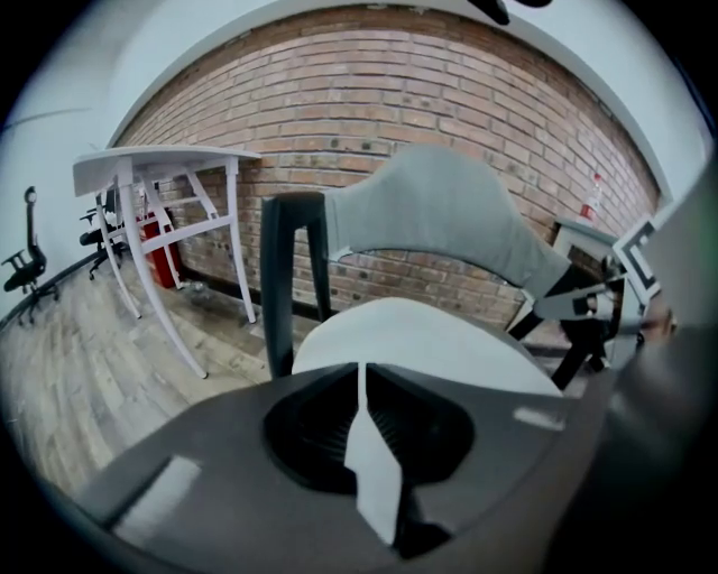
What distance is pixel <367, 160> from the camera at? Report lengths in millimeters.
490
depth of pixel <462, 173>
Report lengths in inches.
12.5
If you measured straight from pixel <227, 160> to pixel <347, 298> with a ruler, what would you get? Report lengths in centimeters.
71.8
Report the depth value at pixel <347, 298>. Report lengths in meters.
0.771
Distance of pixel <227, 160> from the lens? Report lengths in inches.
15.9
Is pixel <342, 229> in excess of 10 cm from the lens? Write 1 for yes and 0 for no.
1
